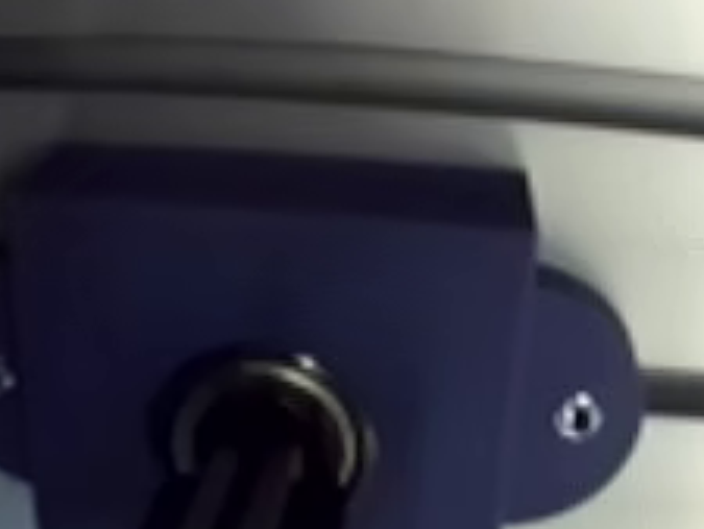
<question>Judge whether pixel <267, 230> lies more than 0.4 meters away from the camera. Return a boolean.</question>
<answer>False</answer>
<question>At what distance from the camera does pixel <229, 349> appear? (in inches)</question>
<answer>Maybe 6.7 inches.</answer>
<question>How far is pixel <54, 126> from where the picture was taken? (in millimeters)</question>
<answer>Depth: 186 millimeters.</answer>
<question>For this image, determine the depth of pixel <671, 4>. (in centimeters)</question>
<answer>Close to 17.1 centimeters.</answer>
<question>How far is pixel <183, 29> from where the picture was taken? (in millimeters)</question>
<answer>About 178 millimeters.</answer>
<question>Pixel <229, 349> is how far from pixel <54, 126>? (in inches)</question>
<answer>Approximately 1.9 inches.</answer>
